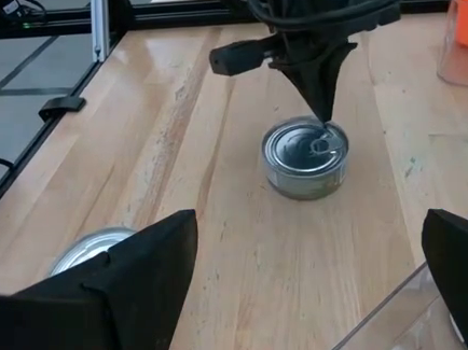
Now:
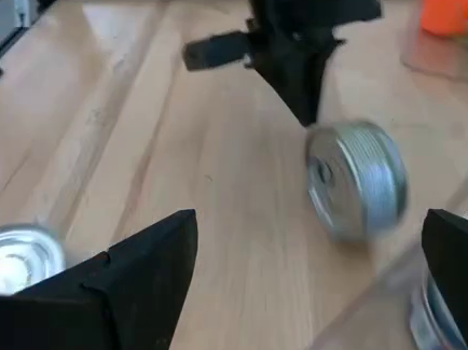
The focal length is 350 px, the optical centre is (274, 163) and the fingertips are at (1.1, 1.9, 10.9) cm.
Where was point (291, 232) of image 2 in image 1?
[339, 234]
